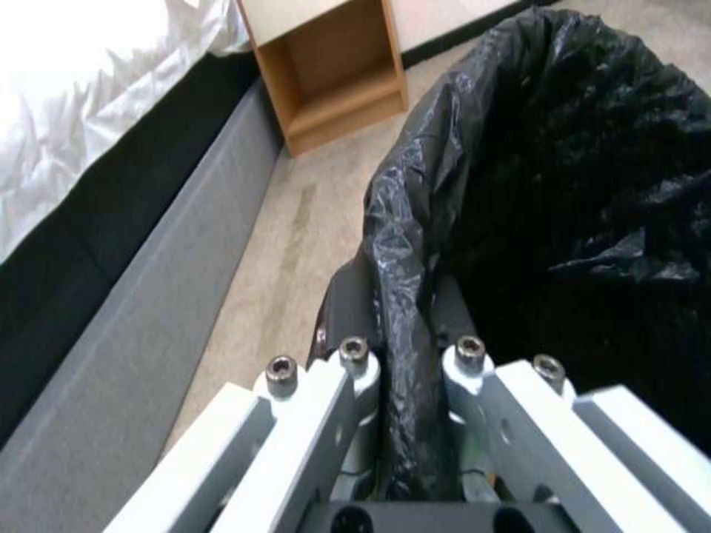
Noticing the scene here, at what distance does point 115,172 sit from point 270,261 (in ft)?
1.090

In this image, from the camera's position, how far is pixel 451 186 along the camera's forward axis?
123 mm

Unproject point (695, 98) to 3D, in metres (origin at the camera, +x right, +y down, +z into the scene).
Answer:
(0.140, -0.051, 0.148)

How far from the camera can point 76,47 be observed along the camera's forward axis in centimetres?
52.5

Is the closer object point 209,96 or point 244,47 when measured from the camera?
point 209,96

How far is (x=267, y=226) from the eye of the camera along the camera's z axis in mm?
952

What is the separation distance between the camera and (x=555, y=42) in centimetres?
14.7

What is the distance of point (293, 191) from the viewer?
40.78 inches

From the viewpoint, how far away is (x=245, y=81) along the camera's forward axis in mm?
1188

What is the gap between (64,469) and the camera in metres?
0.436

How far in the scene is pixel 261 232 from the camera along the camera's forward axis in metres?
0.938

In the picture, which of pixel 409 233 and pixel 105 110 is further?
pixel 105 110

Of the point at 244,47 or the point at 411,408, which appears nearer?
the point at 411,408

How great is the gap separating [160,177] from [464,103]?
0.738 metres

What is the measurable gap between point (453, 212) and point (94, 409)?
0.548 meters

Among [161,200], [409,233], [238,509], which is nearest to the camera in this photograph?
[238,509]

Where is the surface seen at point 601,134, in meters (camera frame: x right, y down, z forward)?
(0.108, -0.043, 0.157)

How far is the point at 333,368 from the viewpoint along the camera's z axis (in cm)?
8.7

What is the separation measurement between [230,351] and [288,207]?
1.254ft

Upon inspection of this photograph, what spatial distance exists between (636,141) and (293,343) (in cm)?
56.2

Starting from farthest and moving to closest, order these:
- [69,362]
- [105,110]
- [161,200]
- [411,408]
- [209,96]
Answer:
[209,96], [161,200], [105,110], [69,362], [411,408]

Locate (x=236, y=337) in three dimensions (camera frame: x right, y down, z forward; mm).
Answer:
(-230, 107, 708)

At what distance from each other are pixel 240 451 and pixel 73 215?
0.611 metres
